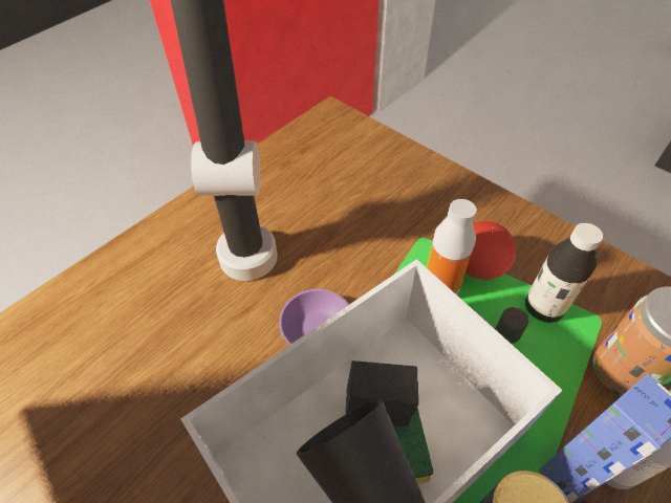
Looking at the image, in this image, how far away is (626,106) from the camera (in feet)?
7.080

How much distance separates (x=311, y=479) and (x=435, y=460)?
137mm

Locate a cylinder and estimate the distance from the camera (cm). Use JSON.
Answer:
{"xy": [512, 324], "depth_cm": 61.5}

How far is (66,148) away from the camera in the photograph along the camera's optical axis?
2.015 m

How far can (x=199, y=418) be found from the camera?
1.547 ft

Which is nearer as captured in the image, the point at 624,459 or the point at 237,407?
the point at 624,459

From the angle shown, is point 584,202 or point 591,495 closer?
point 591,495

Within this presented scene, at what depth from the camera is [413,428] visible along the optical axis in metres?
0.538

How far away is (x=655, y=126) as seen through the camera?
207.2 centimetres

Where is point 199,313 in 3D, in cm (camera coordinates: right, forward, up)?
(-18.3, 67.1, -8.4)

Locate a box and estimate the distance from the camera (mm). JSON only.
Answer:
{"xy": [384, 387], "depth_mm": 495}

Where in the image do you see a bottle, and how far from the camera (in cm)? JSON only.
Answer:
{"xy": [453, 244], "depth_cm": 58.8}

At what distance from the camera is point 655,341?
1.669 feet

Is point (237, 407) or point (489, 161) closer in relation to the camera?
point (237, 407)

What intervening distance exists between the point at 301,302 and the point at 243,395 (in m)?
0.183

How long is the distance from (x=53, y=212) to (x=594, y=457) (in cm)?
186.7

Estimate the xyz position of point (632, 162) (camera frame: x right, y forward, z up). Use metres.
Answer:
(1.153, 1.934, 0.344)

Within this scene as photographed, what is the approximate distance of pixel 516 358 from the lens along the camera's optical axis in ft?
1.642

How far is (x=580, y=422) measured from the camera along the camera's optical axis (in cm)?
57.6

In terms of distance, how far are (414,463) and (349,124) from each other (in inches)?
24.11
